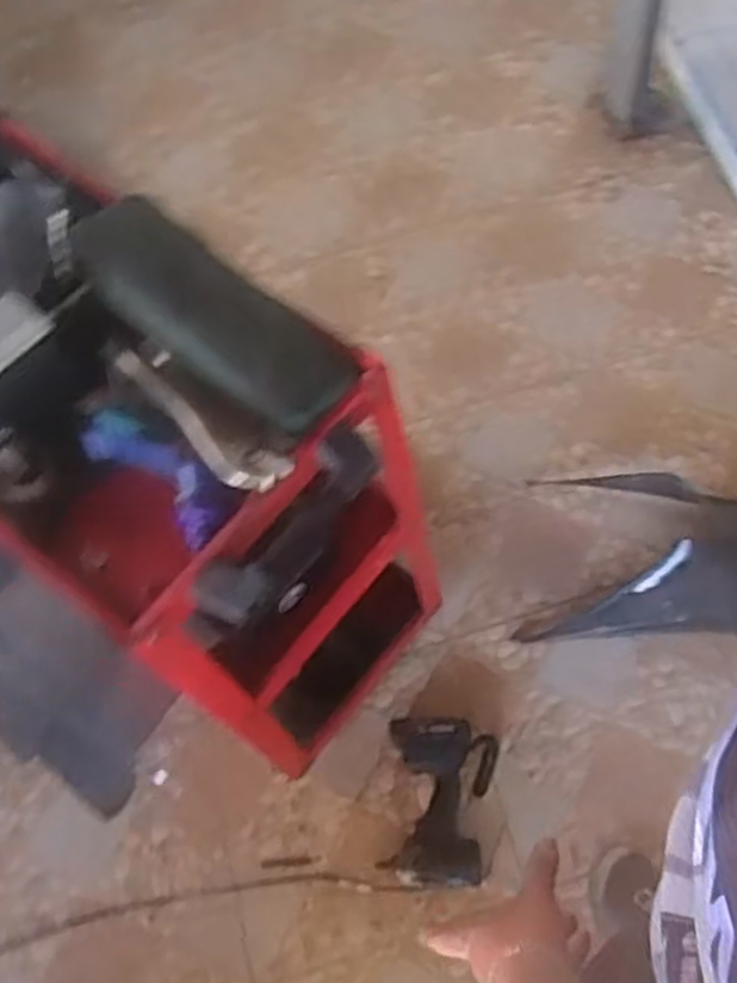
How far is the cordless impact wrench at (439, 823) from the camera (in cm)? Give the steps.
Edges: (440, 716), (432, 884)
Actual size across the line of sight ≈ 24.8 cm
Apparent size = √((440 - 432)² + (884 - 716)²) = 168 px
Focal length ≈ 940 px
Distance = focal length × actual size / apparent size = 940 × 24.8 / 168 = 138.8 cm
